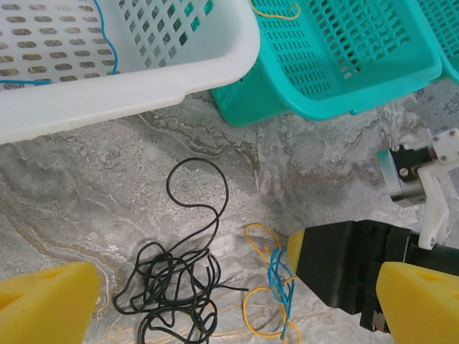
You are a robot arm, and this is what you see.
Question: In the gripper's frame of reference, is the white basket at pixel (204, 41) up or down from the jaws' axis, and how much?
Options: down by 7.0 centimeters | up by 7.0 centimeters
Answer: up by 7.0 centimeters

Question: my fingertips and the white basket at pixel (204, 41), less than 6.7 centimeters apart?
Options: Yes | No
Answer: No

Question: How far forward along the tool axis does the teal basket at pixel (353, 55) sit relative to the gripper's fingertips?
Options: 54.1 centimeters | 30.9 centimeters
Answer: 30.9 centimeters

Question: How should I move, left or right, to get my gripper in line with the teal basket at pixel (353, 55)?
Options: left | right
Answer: right

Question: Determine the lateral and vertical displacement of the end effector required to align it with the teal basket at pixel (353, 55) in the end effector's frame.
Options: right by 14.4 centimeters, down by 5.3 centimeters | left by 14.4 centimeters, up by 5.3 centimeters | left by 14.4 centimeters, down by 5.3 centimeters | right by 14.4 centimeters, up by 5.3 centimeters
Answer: right by 14.4 centimeters, up by 5.3 centimeters

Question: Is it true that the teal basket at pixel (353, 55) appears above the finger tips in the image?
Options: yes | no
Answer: yes

